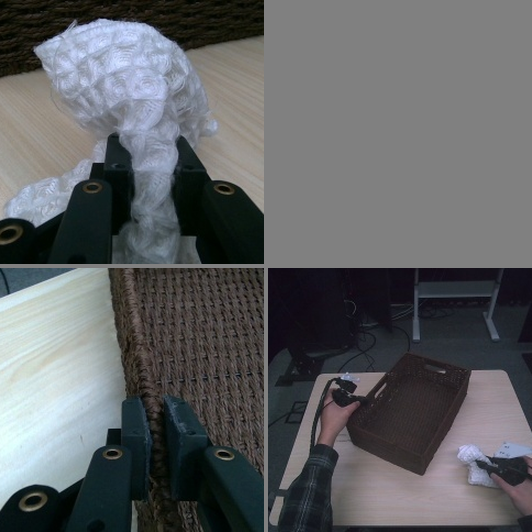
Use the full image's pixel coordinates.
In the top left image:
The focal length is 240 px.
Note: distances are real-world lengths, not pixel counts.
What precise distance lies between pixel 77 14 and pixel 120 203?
16.2 centimetres

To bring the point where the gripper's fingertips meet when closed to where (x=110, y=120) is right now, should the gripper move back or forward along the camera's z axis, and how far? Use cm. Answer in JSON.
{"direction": "back", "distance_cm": 1.8}

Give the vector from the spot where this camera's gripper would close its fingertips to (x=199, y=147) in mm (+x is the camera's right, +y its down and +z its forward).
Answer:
(46, 4, 64)

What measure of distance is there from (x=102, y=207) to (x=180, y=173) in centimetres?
2.8

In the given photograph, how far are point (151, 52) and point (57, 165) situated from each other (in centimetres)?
10.3

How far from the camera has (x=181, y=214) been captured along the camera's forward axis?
7.7 cm

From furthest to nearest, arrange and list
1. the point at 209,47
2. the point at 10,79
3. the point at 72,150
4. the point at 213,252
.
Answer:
the point at 209,47 → the point at 10,79 → the point at 72,150 → the point at 213,252

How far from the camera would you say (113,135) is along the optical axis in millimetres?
96

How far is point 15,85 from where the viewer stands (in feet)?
0.644

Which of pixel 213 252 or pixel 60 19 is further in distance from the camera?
pixel 60 19

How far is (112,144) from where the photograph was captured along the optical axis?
0.292 feet

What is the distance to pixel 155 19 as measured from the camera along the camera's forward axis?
0.675 feet

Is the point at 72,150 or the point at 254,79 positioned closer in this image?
the point at 72,150

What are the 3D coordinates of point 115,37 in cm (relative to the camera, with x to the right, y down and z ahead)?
(-0.7, -3.7, 9.4)

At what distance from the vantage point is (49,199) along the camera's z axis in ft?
0.302

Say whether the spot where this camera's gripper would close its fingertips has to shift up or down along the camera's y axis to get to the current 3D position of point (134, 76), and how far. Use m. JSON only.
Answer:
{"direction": "up", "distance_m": 0.027}

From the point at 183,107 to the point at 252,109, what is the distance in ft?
0.413

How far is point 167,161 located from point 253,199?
107 mm

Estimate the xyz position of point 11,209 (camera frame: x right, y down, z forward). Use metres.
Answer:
(-0.046, 0.030, 0.089)

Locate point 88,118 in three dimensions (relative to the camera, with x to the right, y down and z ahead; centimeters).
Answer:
(-1.8, -0.6, 9.9)

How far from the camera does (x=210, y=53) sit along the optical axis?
0.783 ft

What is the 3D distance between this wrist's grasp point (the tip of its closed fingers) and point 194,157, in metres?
0.035

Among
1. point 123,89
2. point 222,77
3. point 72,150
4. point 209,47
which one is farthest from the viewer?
point 209,47

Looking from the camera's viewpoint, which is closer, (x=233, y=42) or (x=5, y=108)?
(x=5, y=108)

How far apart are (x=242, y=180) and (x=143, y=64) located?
0.387 ft

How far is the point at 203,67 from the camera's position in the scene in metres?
0.225

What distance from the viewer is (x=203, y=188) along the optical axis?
0.076 meters
